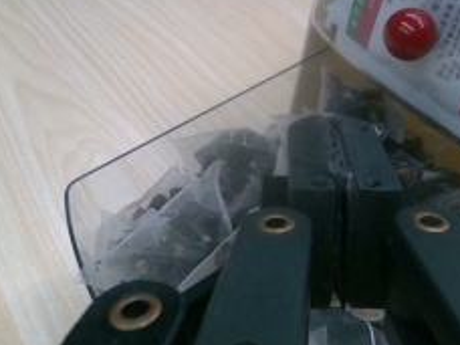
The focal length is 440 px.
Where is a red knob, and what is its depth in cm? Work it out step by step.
Pixel: (410, 33)
Endpoints: (384, 34), (436, 34)
Span in the image = 436 − 384 = 52 px
Real span ≈ 1.7 cm
Depth = focal length × real span ÷ span in the image = 440 × 1.7 ÷ 52 = 14.4 cm
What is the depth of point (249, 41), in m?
0.38
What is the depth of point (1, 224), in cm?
21.8
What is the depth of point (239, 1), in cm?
42.7
